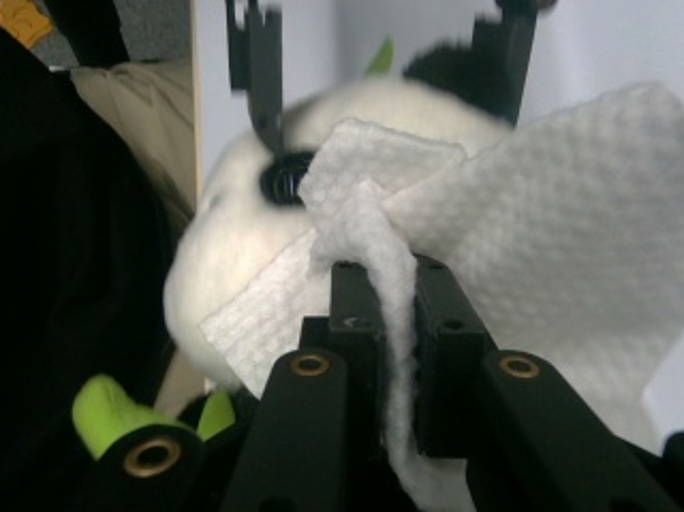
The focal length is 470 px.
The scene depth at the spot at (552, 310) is 4.1 inches.
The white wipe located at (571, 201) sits 3.6 inches from the camera.
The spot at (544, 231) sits 3.7 inches from the camera.
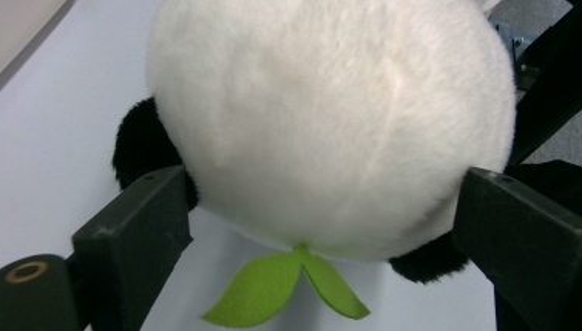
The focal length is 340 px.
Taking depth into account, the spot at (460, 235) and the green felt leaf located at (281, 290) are 2.1 inches apart.
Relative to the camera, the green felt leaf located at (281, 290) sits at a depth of 3.4 inches.
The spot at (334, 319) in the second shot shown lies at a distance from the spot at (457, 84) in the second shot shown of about 5.0 inches.
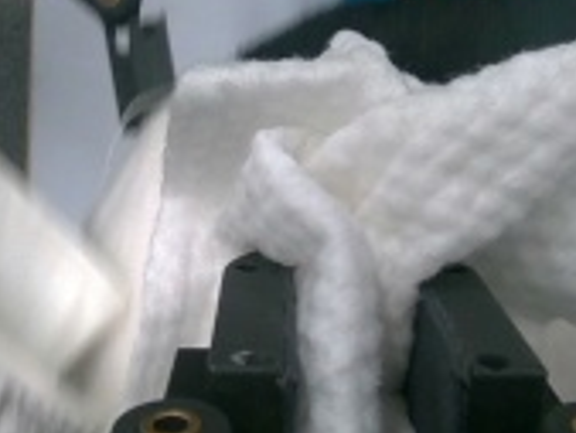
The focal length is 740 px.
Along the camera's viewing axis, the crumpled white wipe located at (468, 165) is 3.7 inches out.
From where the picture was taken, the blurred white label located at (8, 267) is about 5.4 inches away.
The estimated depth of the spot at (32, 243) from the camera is 5.4 inches.
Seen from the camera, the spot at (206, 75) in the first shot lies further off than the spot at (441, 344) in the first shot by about 7.6 inches.
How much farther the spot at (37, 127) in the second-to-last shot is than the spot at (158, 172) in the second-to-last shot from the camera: 3.6 inches.
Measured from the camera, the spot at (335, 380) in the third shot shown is 3.4 inches away.
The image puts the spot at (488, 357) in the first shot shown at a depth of 2.8 inches.
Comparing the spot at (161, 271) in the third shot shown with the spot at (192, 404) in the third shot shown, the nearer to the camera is the spot at (192, 404) in the third shot shown.
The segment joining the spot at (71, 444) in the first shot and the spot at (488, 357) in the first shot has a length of 11.9 inches.
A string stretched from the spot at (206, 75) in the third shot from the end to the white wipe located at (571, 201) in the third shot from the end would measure 9.2 inches.
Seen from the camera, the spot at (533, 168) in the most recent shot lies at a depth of 3.7 inches.
